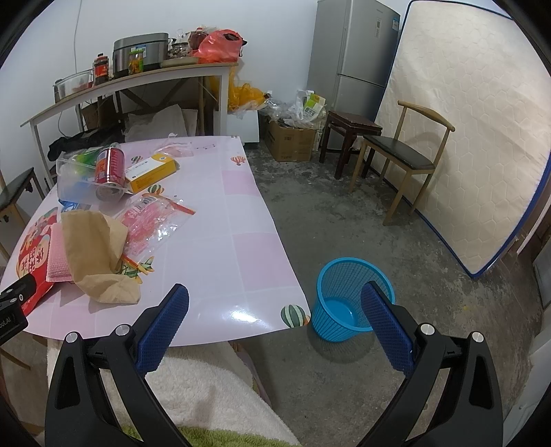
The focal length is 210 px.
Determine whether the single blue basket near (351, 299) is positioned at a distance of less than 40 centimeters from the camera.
No
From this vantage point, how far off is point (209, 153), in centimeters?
~51.2 centimeters
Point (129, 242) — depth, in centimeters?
~27.0 centimeters
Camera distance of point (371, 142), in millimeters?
~1054 millimeters
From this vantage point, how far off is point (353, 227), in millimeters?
~1091 millimeters
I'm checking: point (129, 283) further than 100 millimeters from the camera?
Yes
